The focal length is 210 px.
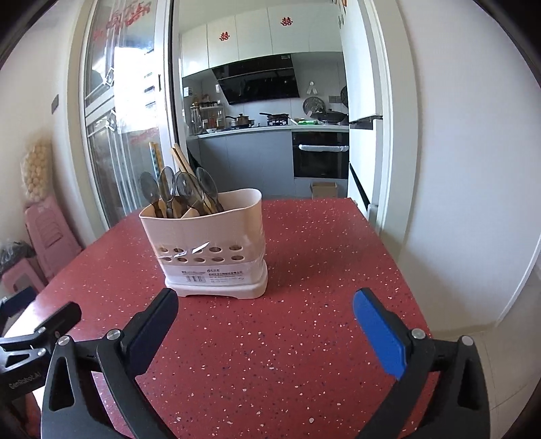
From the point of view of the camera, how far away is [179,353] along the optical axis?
19.8 cm

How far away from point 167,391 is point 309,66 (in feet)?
8.672

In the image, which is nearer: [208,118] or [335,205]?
[335,205]

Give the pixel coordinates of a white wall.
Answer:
(456,169)

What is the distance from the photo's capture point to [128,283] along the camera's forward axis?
1.021 ft

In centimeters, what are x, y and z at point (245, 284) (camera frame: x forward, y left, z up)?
(27.0, 2.6, -7.1)

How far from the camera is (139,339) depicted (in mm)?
62

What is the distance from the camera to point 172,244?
0.788 ft

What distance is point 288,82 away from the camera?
1.886 m

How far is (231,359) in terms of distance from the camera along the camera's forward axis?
0.635 feet

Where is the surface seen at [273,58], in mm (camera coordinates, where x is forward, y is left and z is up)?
(1568, -82, 1743)

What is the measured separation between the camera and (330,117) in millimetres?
1674

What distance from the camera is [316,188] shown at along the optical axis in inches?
70.72

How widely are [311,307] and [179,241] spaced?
0.607 feet

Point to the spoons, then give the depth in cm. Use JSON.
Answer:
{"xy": [183, 189], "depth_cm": 28.2}

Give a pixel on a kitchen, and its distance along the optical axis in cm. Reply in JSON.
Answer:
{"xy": [271, 135], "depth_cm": 184.6}

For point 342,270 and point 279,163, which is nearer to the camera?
point 342,270

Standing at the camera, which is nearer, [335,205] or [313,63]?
[335,205]

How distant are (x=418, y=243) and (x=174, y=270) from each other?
0.568 meters

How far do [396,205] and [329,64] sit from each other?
2.225 m
